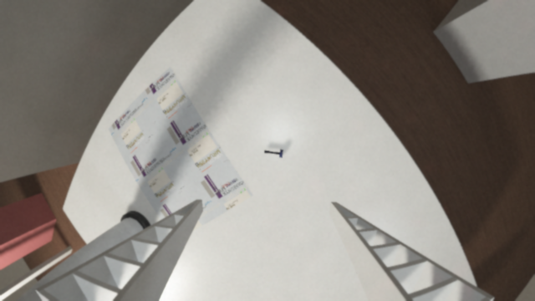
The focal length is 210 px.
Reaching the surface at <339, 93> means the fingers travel 13cm to the right, 10cm up and 22cm forward.
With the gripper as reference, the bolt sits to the right.
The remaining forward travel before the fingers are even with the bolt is 21cm.
